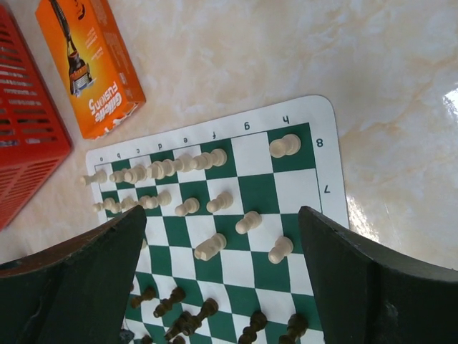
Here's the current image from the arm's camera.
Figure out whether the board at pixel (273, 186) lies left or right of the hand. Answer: Right.
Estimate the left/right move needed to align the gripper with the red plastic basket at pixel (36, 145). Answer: Left by 24.2 cm.
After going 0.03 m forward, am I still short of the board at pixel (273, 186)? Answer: Yes.
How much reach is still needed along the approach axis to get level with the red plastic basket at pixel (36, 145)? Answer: About 17.7 cm.
